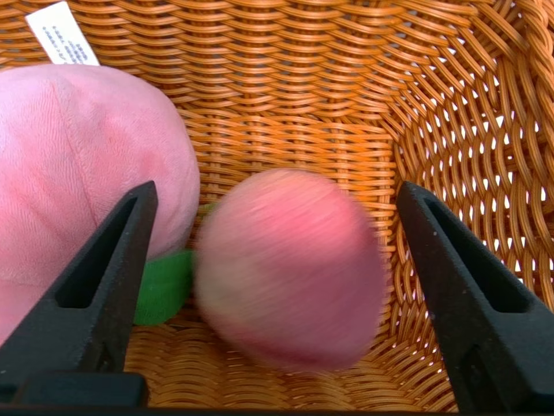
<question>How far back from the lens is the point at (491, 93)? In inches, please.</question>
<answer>Maybe 6.4 inches.</answer>
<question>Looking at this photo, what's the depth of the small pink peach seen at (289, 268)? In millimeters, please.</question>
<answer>I'd say 132 millimeters.</answer>
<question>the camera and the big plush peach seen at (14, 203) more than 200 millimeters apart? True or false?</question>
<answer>false</answer>
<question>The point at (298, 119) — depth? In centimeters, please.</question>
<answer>It's about 21.4 centimeters away.</answer>
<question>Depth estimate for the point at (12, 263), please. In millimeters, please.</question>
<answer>101 millimeters or so.</answer>
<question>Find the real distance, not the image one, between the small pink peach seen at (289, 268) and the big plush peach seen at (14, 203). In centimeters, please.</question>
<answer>About 8.9 centimeters apart.</answer>
